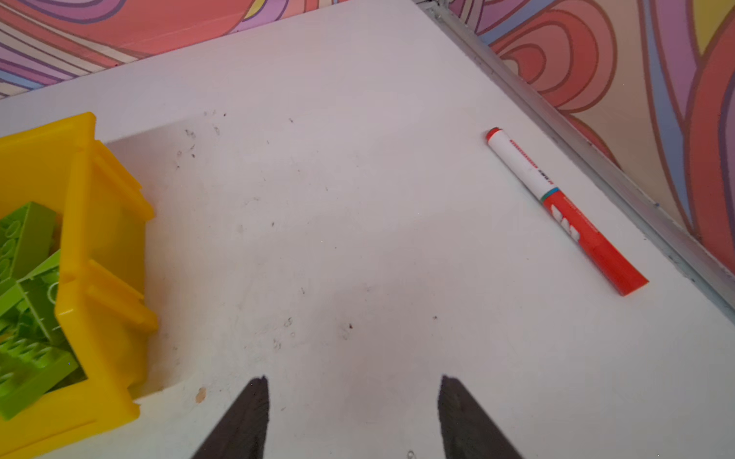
**How far back from the lens is the surface at (152, 76)?**
It's 35.9 cm away.

**In this picture, how far from the camera is the yellow bin at (112, 244)?**
Roughly 20.0 cm.

**Of the two, the surface at (23, 172) and the surface at (698, 133), which is closest to the camera?**
Looks like the surface at (23, 172).

**Report the depth value at the surface at (404, 391).**
It's 19.9 cm away.

